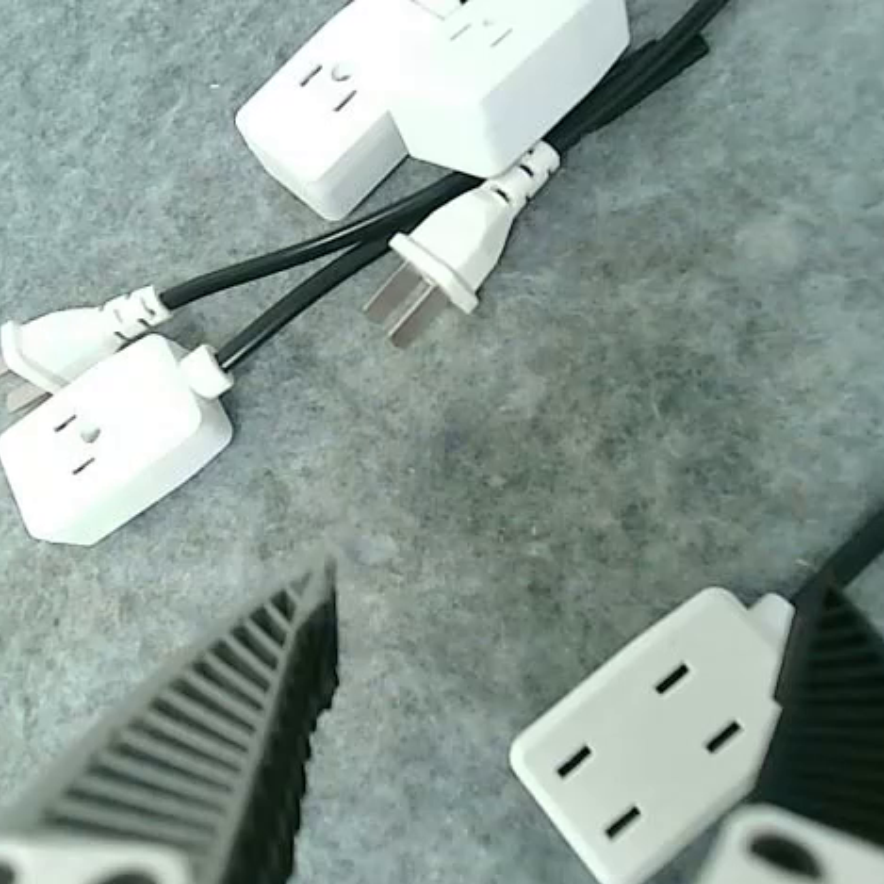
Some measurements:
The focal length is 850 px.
Operator: Figure out the length of the small white socket at <115, 440>. Give it in centimetres. No need to be exact.
Robot: Judging from the image, the small white socket at <115, 440> is about 6 cm long.
Operator: Looking at the picture, what's the actual width of the small white socket at <115, 440>? Give it in centimetres. No need to be exact.
Robot: From the image, the width of the small white socket at <115, 440> is estimated at 3 cm.
Operator: how far away is the small white socket at <115, 440> from the camera in this shot
Give it in centimetres. No need to be exact.
Robot: The small white socket at <115, 440> sits 19 cm from the camera.
